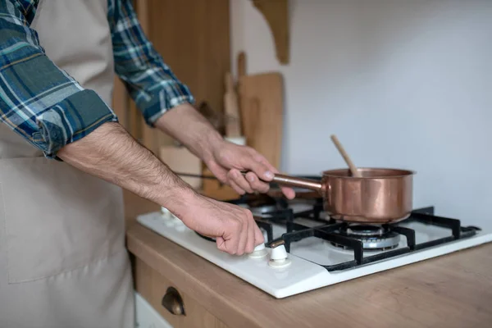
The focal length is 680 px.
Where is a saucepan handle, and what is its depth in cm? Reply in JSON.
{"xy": [278, 180], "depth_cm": 118.5}
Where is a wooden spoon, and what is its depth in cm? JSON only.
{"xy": [346, 157], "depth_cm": 119.6}
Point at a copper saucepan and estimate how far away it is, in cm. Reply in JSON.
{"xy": [361, 193], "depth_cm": 107.5}
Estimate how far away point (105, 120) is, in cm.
98.5
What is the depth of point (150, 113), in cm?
136.8
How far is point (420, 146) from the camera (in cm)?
133.1
